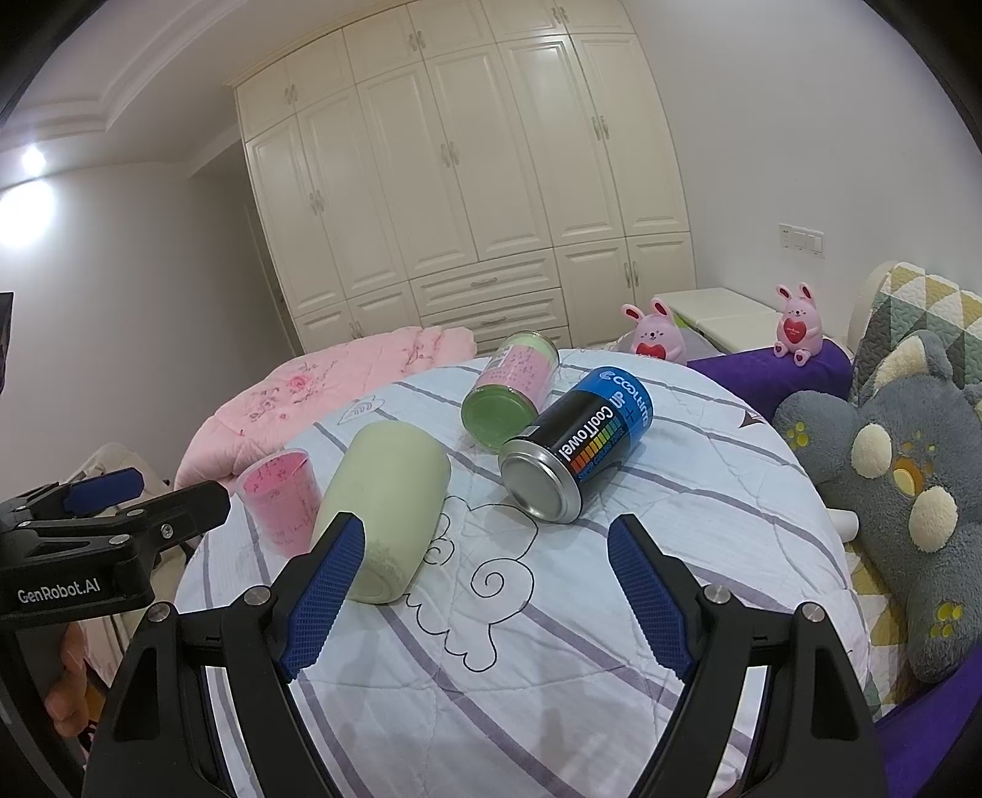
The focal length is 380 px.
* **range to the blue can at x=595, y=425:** 22.8 cm.
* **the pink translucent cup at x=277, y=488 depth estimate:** 23.1 cm.
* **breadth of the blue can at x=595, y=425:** 5.3 cm.
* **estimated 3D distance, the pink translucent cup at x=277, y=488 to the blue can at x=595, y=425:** 21.5 cm.
